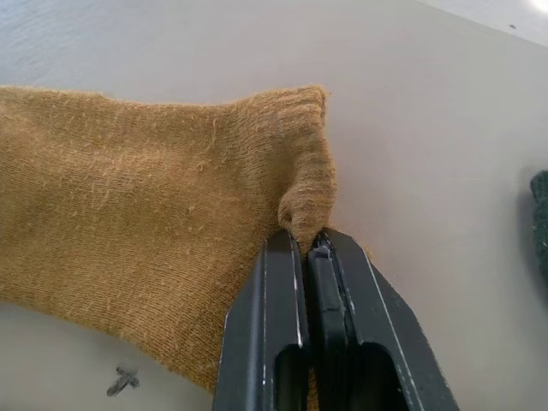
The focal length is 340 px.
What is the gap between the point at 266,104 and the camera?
0.332 ft

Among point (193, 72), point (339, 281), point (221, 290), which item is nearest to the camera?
point (339, 281)

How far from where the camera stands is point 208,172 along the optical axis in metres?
0.106

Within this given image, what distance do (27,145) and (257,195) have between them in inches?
3.16

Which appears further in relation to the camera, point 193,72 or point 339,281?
point 193,72

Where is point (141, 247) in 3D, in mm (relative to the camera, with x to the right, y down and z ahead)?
(-37, 12, 99)

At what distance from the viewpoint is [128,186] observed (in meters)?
0.105

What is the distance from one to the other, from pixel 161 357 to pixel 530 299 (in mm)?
110

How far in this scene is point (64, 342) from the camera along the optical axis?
0.089 m

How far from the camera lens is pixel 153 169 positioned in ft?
0.352

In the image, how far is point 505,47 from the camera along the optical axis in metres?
0.148

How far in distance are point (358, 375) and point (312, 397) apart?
10 millimetres

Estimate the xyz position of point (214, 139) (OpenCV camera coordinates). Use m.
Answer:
(-0.018, -0.021, 0.109)

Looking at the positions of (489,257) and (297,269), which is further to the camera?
(489,257)

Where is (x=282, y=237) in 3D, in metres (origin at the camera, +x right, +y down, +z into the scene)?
(0.003, 0.008, 0.085)

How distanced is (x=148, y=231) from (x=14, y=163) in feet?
0.172

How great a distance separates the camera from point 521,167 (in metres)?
0.123

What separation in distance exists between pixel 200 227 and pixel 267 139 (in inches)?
1.27

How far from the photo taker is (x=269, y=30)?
0.499 feet

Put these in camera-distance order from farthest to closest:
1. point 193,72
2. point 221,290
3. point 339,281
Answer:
point 193,72
point 221,290
point 339,281

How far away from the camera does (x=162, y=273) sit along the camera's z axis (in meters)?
0.093
